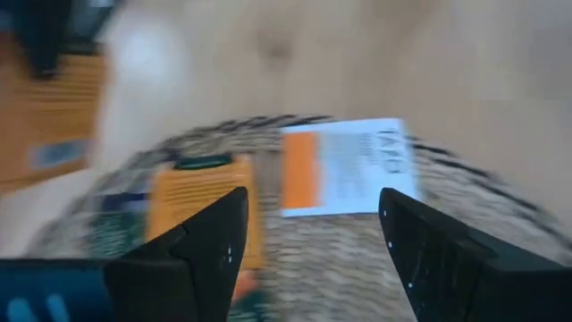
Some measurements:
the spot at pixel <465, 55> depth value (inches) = 8.9
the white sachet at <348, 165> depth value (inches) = 7.4
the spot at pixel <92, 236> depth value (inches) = 7.0
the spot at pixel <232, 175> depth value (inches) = 7.5
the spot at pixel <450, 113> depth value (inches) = 8.0
